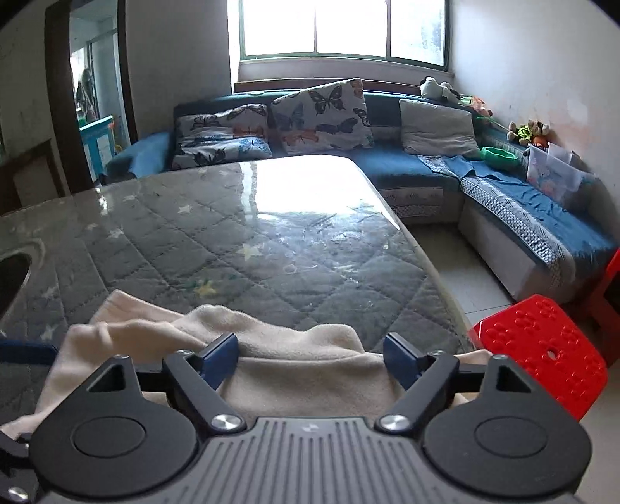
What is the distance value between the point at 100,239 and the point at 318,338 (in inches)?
12.22

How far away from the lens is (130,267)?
0.806 ft

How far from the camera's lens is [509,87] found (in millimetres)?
1405

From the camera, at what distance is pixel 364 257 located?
0.834 feet

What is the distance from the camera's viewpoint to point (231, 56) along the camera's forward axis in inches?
59.07

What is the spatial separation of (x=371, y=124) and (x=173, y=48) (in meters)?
1.457

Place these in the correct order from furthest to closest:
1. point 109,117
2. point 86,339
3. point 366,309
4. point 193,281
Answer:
point 109,117
point 193,281
point 366,309
point 86,339

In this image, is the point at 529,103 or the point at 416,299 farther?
the point at 529,103

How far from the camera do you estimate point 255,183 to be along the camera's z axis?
394 millimetres

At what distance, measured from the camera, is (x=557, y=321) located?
1.321ft

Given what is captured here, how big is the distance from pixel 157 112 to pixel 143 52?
1.593ft

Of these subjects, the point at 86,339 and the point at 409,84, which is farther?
the point at 409,84

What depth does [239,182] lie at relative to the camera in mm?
398

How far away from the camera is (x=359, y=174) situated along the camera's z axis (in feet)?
1.381

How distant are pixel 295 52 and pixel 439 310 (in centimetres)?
264.4

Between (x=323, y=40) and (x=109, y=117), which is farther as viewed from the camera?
(x=109, y=117)

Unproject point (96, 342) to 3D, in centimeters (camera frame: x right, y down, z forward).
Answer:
(-13.3, 4.4, 13.7)

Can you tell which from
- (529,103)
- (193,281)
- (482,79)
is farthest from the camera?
(482,79)

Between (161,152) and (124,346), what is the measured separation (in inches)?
63.96

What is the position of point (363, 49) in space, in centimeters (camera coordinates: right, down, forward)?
(46.9, -198.1, 199.1)

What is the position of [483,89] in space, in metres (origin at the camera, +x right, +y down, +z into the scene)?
(1.410, -1.487, 1.694)

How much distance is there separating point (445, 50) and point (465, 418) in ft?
10.144

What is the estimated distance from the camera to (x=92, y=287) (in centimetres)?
22.1
